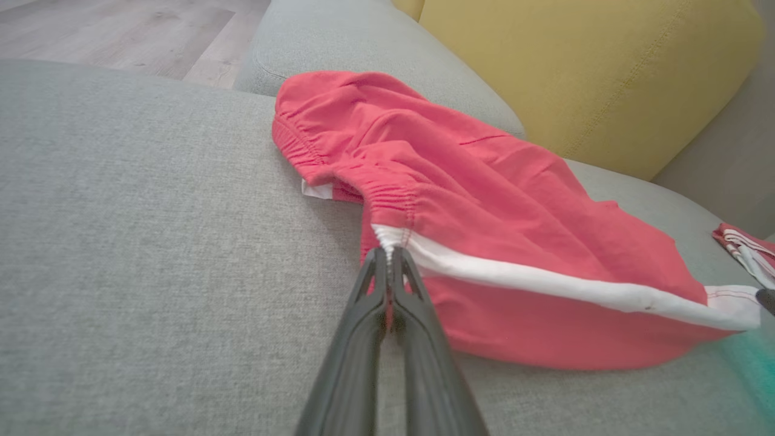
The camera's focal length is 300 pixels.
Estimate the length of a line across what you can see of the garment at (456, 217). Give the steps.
True span ≈ 30.2 cm
Edge pixels: (277, 95), (666, 361)
Span in pixels = √((666 - 277)² + (361 - 95)²) = 471 px
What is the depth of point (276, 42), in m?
0.488
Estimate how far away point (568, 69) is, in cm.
58.4
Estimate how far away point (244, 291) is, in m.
0.128
